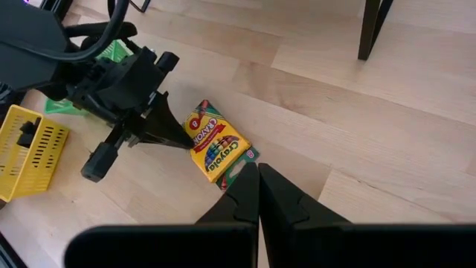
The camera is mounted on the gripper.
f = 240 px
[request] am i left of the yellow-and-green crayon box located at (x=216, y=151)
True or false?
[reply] false
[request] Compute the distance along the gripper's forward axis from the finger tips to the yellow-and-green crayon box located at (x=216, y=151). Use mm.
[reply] 183 millimetres
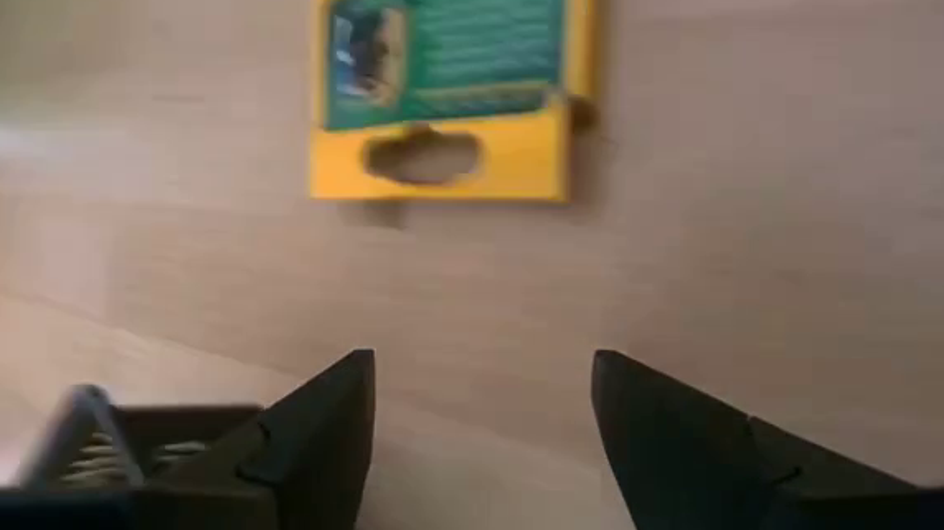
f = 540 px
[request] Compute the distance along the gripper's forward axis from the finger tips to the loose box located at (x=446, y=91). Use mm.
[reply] 30 millimetres
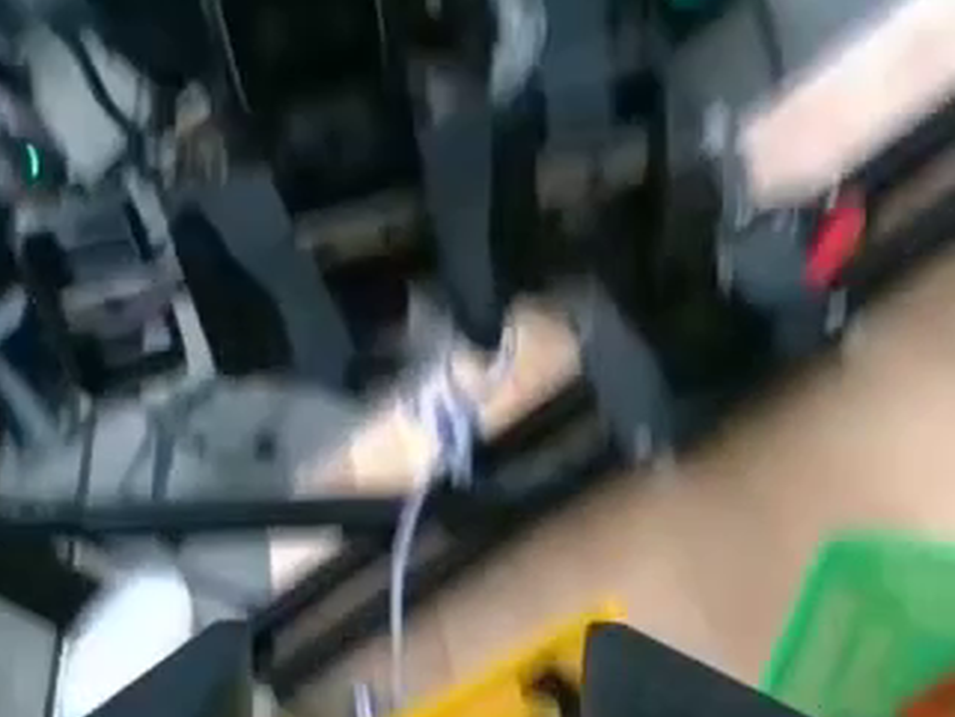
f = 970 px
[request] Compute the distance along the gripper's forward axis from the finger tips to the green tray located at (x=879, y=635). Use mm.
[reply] 221 millimetres
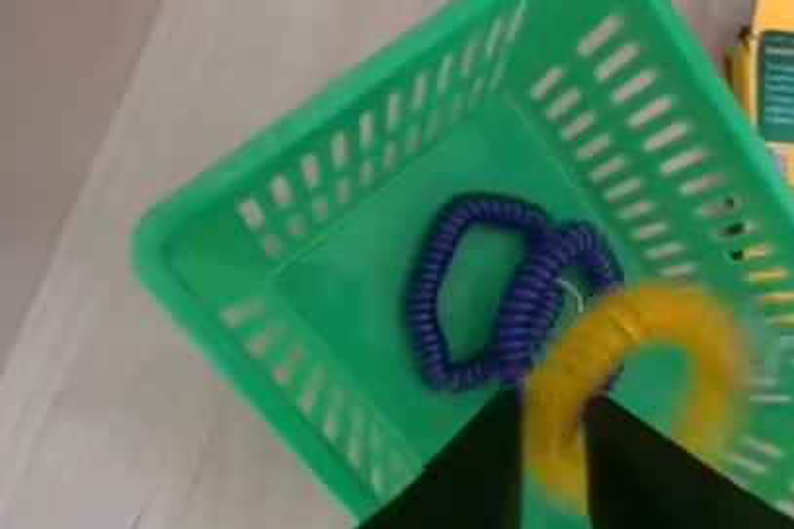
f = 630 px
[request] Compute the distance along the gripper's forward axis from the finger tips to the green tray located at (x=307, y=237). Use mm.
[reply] 70 millimetres
